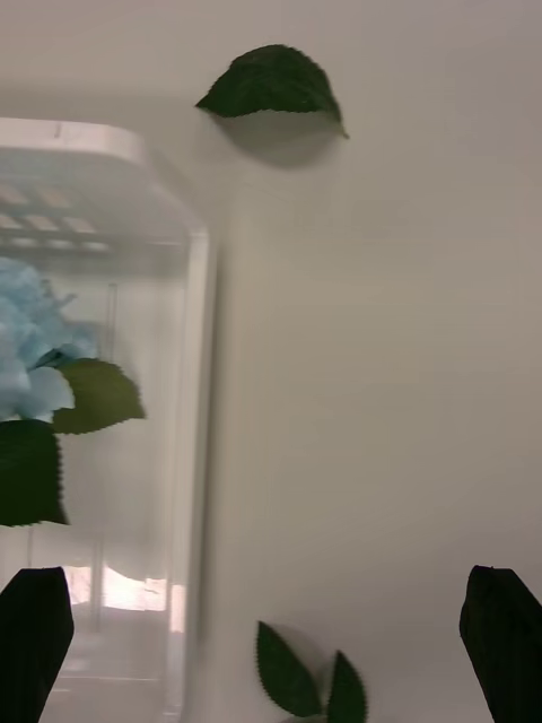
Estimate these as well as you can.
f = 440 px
Of the blue flower at (27,351) and the spot at pixel (440,93), the camera is farther from the spot at pixel (440,93).
The actual distance between the spot at pixel (351,127) and the blue flower at (27,351) is close to 27.6 centimetres.
The distance between the lens and the spot at pixel (208,26) is 33.0 centimetres.
The range from the camera to the spot at pixel (351,127) is 33.1 centimetres.
The straight-line distance between the spot at pixel (177,638) and the spot at pixel (262,134) is 36.1 centimetres.
Relative to the camera, the spot at pixel (177,638) sits at a depth of 29.2 centimetres.
The range from the camera to the spot at pixel (522,35) is 33.3 centimetres.
